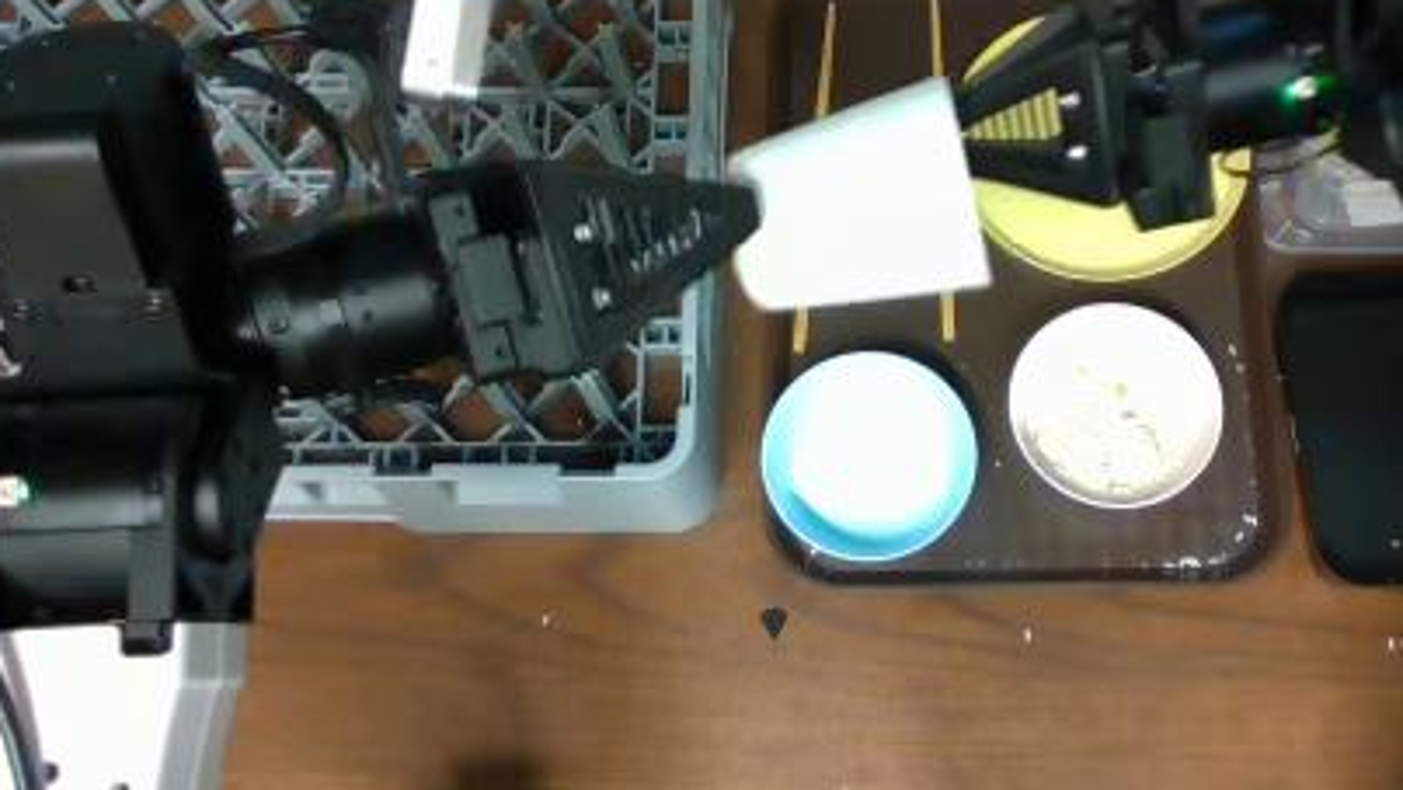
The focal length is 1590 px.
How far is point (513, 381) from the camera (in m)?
0.495
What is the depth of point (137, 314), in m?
0.448
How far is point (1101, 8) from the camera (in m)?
0.579
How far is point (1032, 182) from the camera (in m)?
0.592
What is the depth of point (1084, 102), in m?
0.576
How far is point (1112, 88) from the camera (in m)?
0.563
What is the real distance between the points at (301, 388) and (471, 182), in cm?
8.6
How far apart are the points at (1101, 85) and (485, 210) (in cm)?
21.8
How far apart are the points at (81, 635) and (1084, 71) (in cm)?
36.1
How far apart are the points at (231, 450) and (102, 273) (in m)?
0.060
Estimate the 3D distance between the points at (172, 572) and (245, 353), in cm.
9.1
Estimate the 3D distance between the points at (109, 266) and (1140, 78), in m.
0.350
